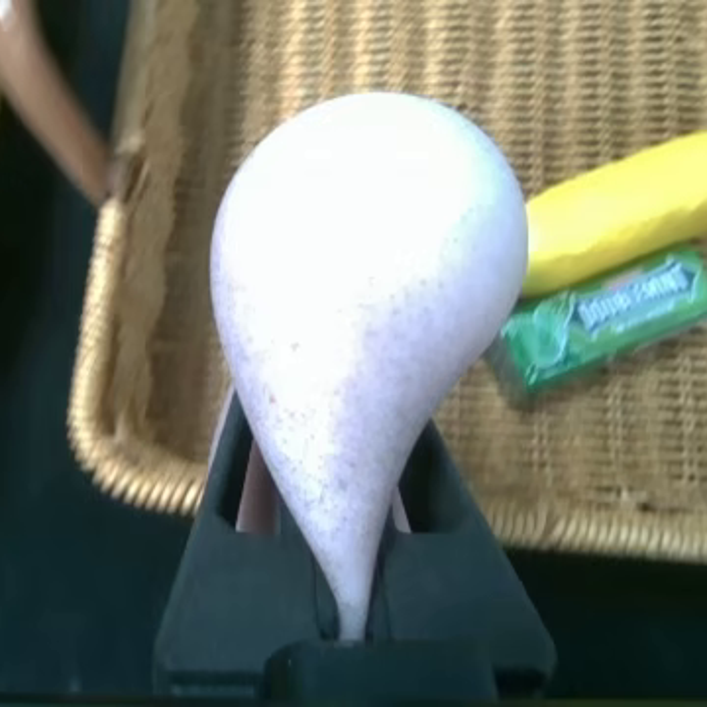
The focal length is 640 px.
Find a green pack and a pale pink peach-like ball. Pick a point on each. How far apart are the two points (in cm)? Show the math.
Green pack: at (607, 313), depth ≈ 23.2 cm
Pale pink peach-like ball: at (360, 295), depth ≈ 7.7 cm
Offset across the image ≈ 11.4 cm
Depth offset = 23.2 - 7.7 = 15.5 cm
Total distance = √(offset across the image² + depth offset²) = √(11.4² + 15.5²) = 19.2 cm
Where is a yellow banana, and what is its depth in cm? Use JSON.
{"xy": [706, 187], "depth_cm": 22.2}
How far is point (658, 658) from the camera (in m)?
0.23
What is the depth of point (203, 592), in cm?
7.2
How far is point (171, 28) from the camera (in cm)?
22.7
